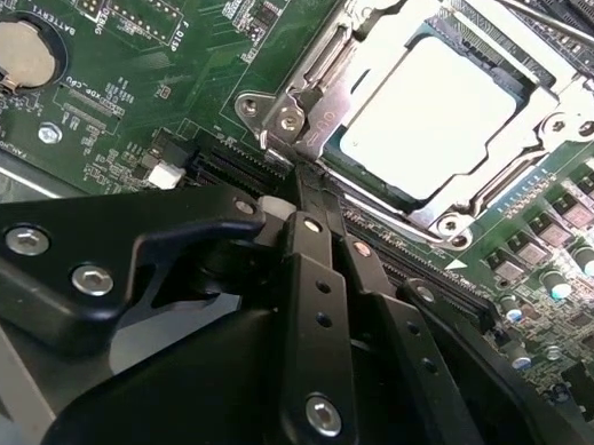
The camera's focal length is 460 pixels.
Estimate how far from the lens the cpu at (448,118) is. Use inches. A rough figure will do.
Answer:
Estimated at 6in.
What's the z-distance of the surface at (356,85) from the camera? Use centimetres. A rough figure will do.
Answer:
Depth: 14cm.
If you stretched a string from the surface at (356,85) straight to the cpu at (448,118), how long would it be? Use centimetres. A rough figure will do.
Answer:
Best guess: 3cm.
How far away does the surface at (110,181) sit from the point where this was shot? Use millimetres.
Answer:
It's roughly 161mm from the lens.
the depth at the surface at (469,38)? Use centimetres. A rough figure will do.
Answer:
Estimated at 13cm.
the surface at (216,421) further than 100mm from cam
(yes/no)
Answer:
No
